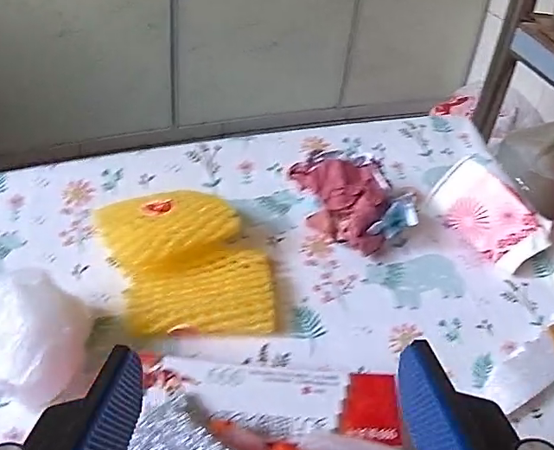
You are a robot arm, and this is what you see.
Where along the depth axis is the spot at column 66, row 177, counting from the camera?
346 mm
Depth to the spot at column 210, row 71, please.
1073 mm
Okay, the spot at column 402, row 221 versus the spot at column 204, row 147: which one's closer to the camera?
The spot at column 402, row 221
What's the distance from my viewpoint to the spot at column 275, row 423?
223 mm
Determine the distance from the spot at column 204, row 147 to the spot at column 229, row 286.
130 mm
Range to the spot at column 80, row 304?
257 mm
